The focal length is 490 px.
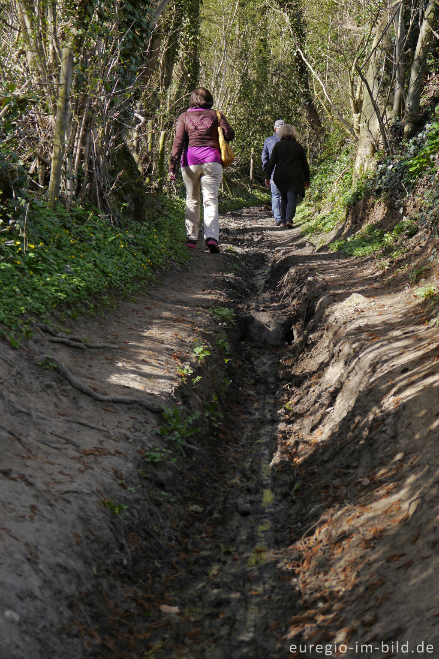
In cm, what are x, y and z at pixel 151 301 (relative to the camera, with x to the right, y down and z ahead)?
(-94, -38, 674)

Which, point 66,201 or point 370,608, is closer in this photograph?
point 370,608

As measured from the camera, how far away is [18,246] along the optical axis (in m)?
5.14

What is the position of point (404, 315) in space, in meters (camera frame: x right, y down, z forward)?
(1.99, -0.16, 5.28)

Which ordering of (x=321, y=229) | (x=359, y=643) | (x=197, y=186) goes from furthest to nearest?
(x=321, y=229), (x=197, y=186), (x=359, y=643)

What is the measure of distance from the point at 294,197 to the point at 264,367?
22.9ft

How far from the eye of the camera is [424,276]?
19.4 feet

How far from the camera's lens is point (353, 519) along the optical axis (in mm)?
3061

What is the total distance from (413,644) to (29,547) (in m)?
1.90

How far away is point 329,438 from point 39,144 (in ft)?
18.0

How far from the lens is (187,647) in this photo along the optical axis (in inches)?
103

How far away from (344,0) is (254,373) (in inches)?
554

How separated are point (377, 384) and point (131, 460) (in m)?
2.16

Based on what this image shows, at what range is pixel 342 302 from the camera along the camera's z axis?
628cm

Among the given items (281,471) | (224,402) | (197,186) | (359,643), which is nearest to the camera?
(359,643)

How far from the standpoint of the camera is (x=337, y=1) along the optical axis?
15523 mm

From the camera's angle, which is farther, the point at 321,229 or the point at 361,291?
the point at 321,229

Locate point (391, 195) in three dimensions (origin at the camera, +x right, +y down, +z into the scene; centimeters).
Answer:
(295, -229, 837)

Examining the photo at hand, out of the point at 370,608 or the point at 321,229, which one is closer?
the point at 370,608

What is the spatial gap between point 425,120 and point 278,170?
3842 mm

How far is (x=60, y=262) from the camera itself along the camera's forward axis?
5.56 meters

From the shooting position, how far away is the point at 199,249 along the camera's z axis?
1045 centimetres

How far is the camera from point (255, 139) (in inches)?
950
